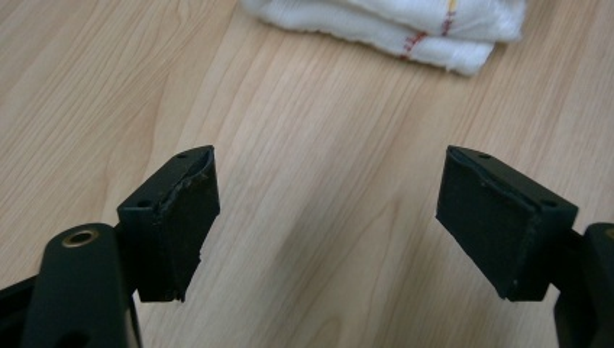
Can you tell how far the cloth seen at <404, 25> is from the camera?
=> 13.3 centimeters.
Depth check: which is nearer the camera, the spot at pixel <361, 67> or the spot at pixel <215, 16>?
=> The spot at pixel <361, 67>.
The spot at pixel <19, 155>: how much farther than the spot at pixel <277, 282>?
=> 4.8 centimeters.
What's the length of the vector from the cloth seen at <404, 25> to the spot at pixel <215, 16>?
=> 10.8 centimeters.
